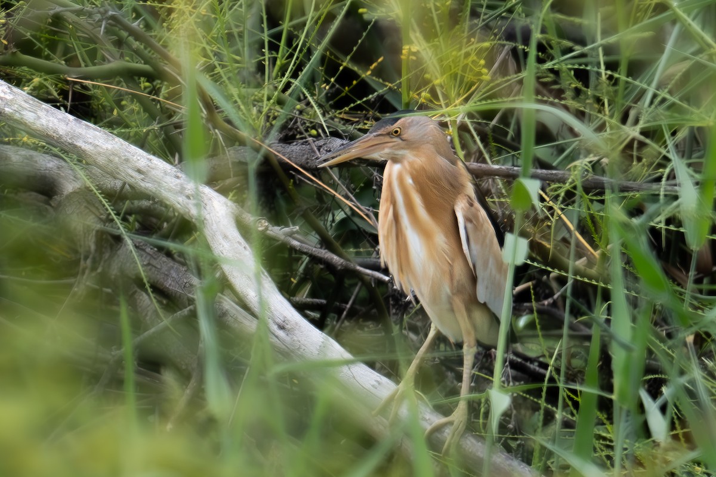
the bird width across = 0.08 m
estimated depth of the bird = 0.78 m
